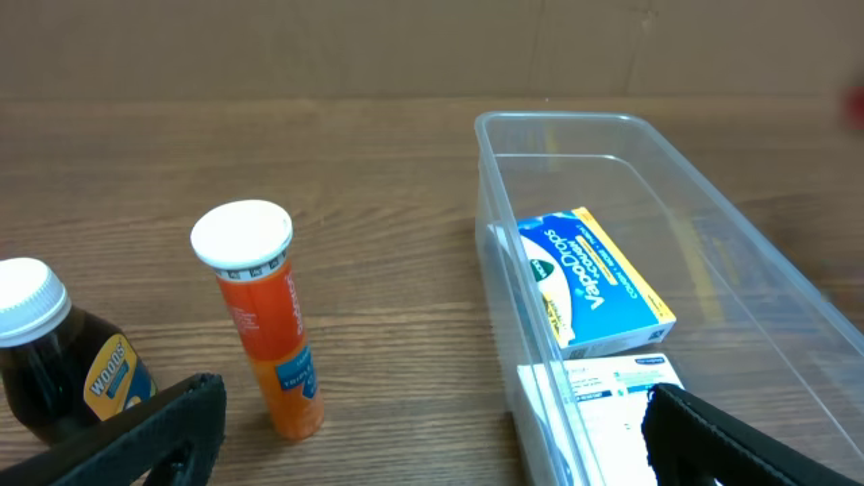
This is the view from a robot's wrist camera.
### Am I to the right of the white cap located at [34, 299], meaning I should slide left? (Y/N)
Y

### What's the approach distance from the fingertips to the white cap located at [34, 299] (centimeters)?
6.3 cm forward.

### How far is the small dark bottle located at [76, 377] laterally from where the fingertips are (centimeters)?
Looks like 14.6 cm to the left.

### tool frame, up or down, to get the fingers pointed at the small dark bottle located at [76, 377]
Shift down.

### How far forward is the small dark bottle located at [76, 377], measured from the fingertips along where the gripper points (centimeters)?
Approx. 6.5 cm.

